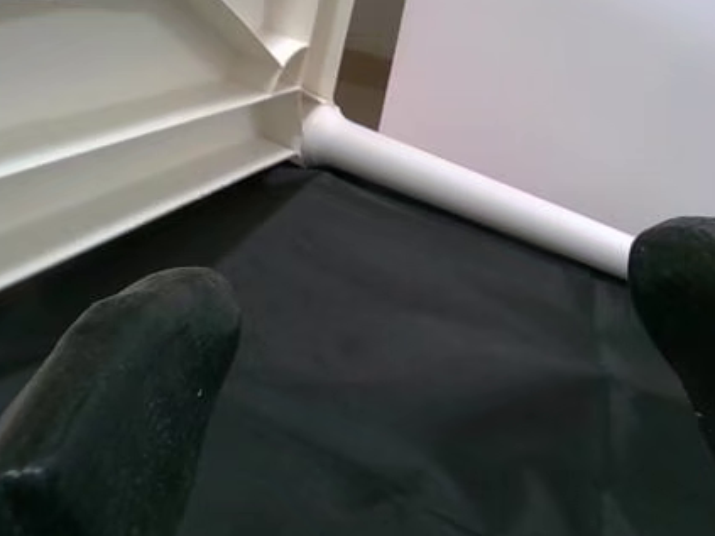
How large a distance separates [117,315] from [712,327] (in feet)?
0.23

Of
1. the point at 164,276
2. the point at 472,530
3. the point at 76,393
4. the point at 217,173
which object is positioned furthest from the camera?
the point at 217,173

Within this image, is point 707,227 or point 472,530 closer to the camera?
point 707,227

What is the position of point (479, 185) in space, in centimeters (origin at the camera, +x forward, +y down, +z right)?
(51.8, -6.4, 9.3)

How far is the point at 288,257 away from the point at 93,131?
0.15m

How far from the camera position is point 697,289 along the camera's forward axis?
83 millimetres

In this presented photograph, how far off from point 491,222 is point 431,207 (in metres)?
0.05

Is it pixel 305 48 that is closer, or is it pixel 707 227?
pixel 707 227

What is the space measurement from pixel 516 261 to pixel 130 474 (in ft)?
1.51

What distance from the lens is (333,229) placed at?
47.0 centimetres

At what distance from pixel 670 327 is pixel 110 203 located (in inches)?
10.40

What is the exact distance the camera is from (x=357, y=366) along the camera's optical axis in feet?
1.14

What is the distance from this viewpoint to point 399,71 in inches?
21.54

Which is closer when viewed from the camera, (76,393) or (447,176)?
(76,393)

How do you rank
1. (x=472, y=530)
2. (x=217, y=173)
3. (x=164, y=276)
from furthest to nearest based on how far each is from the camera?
1. (x=217, y=173)
2. (x=472, y=530)
3. (x=164, y=276)

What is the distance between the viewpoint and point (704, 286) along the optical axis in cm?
8.2

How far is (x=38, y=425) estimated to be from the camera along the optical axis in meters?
0.06

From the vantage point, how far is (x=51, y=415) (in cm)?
6.5

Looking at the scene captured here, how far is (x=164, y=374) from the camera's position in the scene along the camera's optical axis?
80 mm

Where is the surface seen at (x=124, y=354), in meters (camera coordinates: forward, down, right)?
(0.074, 0.009, -0.025)

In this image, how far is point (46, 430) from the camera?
2.50 inches

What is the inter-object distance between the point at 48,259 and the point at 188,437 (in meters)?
0.21

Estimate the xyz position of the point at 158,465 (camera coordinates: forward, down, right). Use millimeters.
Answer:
(77, 21, -22)
